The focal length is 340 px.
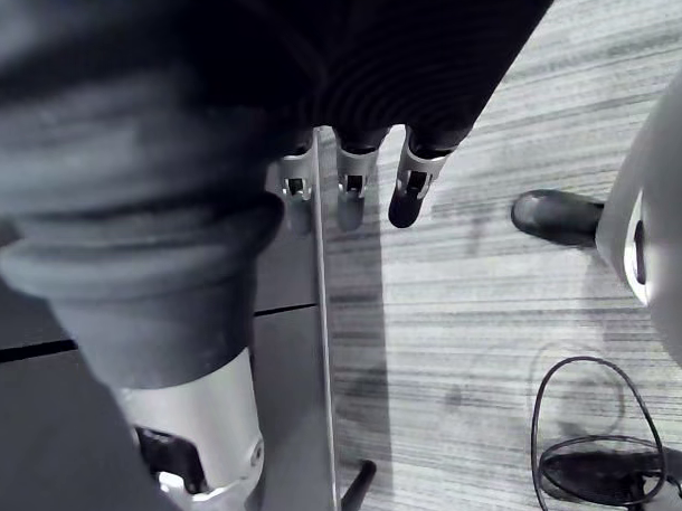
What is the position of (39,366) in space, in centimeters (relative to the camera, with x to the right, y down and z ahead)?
(-15.2, 5.6, 16.3)

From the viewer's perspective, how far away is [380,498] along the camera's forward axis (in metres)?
0.603

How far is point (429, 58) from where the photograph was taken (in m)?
0.063

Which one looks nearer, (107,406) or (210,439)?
(210,439)

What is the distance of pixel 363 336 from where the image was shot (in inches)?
24.47

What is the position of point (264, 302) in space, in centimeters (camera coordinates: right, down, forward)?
(-7.7, 4.7, 33.0)

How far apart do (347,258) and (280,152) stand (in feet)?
1.885

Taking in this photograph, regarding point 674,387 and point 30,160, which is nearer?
point 30,160

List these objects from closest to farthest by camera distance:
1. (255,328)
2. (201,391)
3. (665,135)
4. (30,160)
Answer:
1. (30,160)
2. (201,391)
3. (665,135)
4. (255,328)

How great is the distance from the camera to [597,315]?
47.1 cm

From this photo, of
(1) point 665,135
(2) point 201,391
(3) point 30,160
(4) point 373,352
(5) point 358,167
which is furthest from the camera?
(4) point 373,352

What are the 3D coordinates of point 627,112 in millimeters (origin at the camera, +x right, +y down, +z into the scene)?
(385, -192, 459)

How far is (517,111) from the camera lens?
51.7 centimetres

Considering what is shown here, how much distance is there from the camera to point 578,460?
1.547 feet

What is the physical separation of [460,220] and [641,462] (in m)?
0.416

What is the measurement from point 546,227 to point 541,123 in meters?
0.159

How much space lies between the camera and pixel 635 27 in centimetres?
45.5

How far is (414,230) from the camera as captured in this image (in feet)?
1.911

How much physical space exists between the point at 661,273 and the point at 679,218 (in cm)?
4.1

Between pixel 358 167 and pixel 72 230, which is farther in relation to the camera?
pixel 358 167

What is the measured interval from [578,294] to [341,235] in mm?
388

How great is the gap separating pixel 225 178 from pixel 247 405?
2.06 inches

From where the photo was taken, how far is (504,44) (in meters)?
0.064
